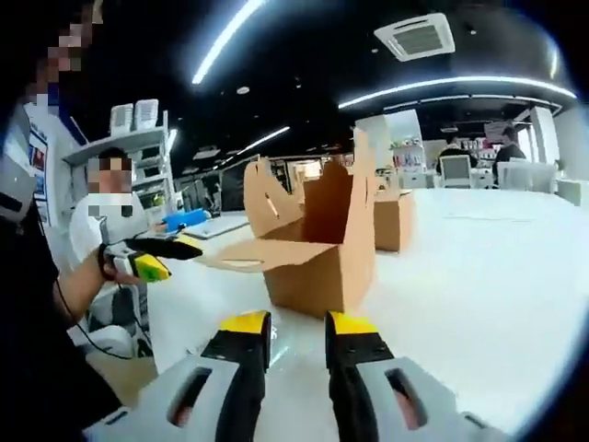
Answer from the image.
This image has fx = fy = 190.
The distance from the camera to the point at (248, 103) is 3.26 m.
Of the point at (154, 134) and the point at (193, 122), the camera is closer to the point at (154, 134).
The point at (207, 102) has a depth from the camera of 2.79 m.
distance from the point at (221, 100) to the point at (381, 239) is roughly 3.80 m
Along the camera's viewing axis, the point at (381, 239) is 0.30 m out.
